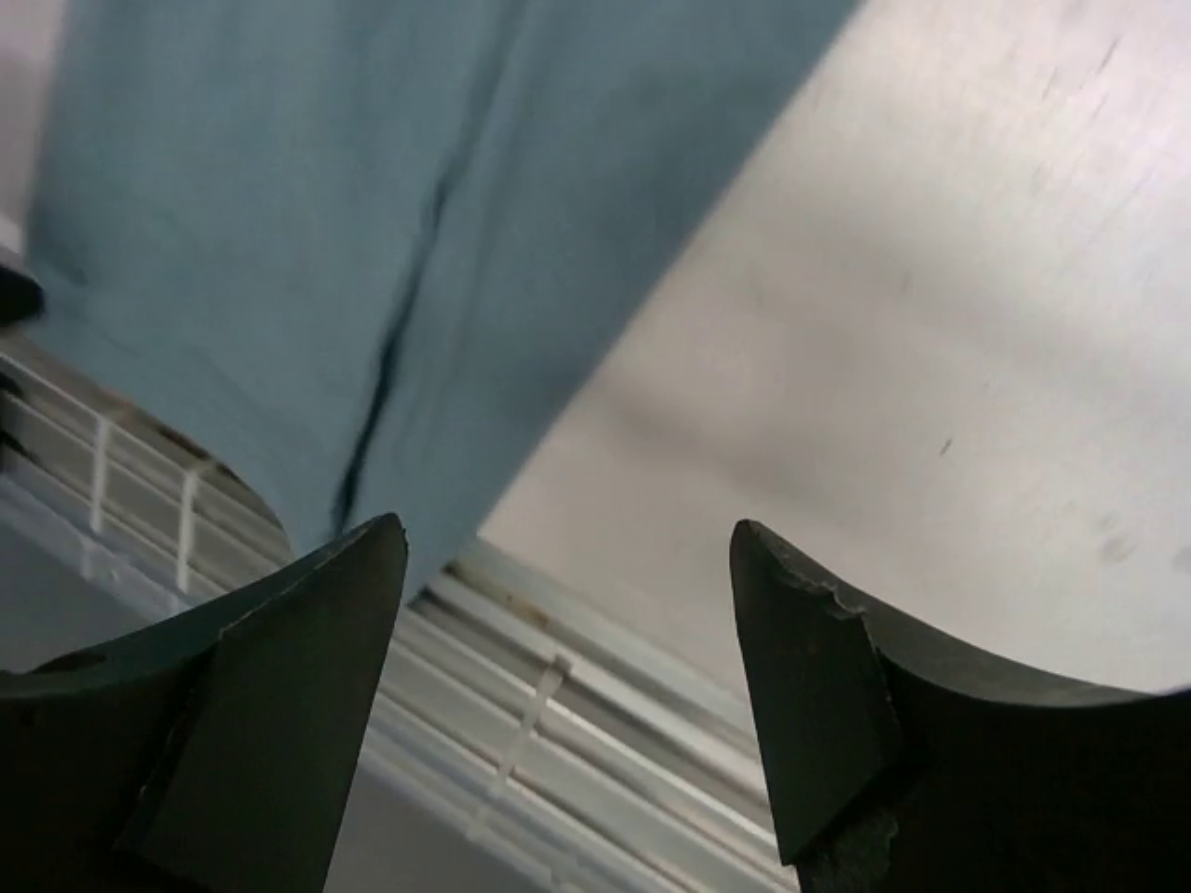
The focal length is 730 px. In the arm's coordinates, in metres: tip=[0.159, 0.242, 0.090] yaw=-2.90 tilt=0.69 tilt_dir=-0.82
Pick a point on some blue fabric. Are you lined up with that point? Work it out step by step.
Blue fabric: at (280, 177)
Where the gripper would land if it went straight down: (668, 445)
Gap right in the picture ≈ -0.131 m
Gap up in the picture ≈ 0.075 m
Picture right, in the arm's axes = (cos(yaw), sin(yaw)) = (cos(-2.90), sin(-2.90)) = (-0.971, -0.239)
Picture up, in the arm's axes = (-sin(yaw), cos(yaw)) = (0.239, -0.971)
Move = gap right × picture right + gap up × picture up = -0.131 × (-0.971, -0.239) + 0.075 × (0.239, -0.971) = (0.145, -0.042) m
Goal = tip + move = (0.159, 0.242) + (0.145, -0.042) = (0.304, 0.200) m
Distance to move = √(0.145² + (-0.042)²) = 0.151 m
Lined up (within 0.02 m)? 0.151 ≥ 0.02, so no
